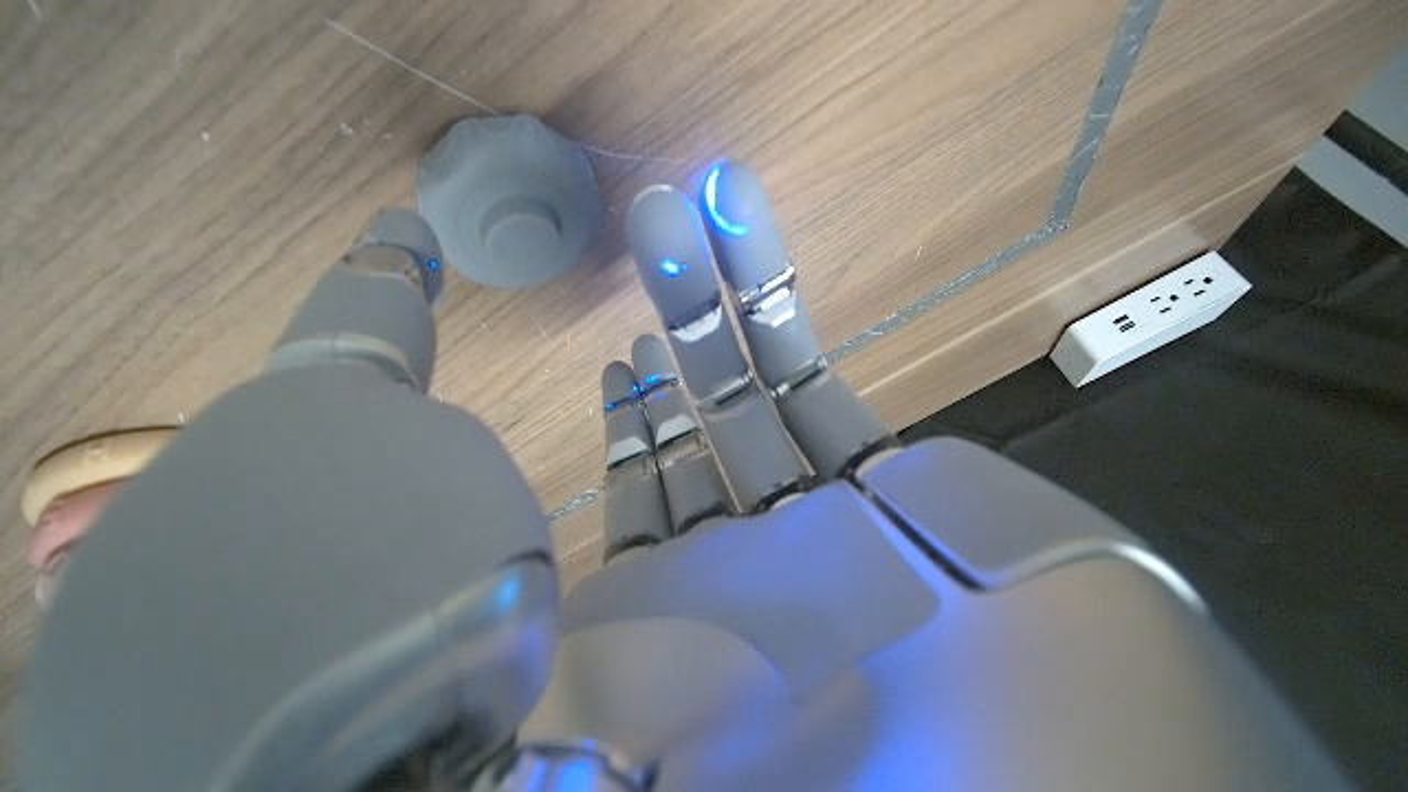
width (the power strip): 5.4 centimeters
distance from the power strip at (1156, 315) to the grey disk at (511, 203): 58.3 centimeters
the power strip/the grey disk farther from lens: the power strip
